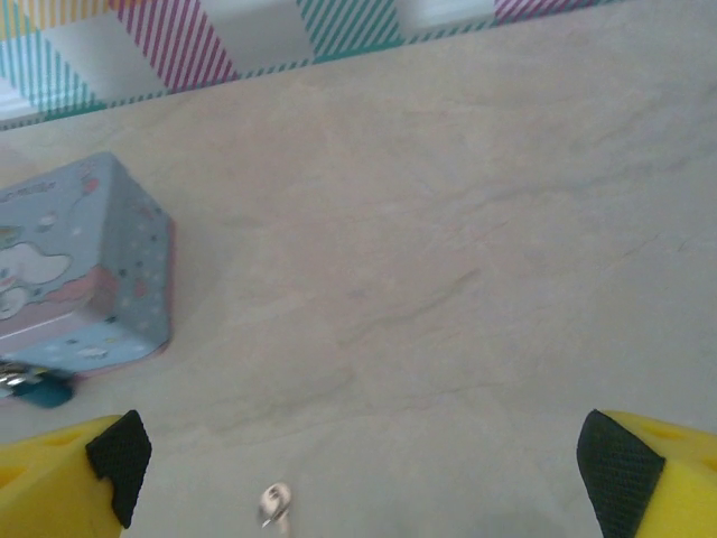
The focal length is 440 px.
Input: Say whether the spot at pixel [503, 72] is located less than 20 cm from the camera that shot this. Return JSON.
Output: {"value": false}
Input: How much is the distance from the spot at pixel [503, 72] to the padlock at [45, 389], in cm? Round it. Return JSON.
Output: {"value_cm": 40}
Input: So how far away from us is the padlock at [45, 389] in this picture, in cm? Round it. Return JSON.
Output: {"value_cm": 28}
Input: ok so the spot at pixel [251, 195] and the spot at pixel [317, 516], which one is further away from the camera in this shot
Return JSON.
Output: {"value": "spot at pixel [251, 195]"}
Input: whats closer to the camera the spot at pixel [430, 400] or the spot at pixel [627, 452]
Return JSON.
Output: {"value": "spot at pixel [627, 452]"}
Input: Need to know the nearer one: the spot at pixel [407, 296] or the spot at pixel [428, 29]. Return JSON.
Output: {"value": "spot at pixel [407, 296]"}
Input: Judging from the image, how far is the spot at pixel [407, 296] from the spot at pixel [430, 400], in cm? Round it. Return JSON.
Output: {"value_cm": 6}
